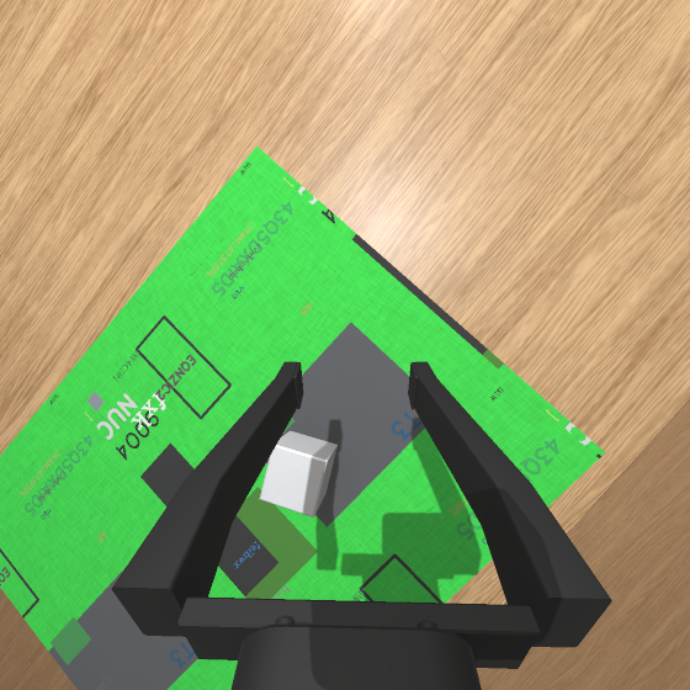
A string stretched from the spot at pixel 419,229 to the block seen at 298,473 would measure 0.23 metres.
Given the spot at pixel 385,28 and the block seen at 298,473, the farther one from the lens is the spot at pixel 385,28.
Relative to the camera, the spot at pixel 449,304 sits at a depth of 0.28 metres.
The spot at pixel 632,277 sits 0.26 metres from the camera.
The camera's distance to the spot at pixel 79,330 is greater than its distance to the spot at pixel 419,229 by 0.05 metres.
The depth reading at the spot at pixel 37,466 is 0.35 metres.
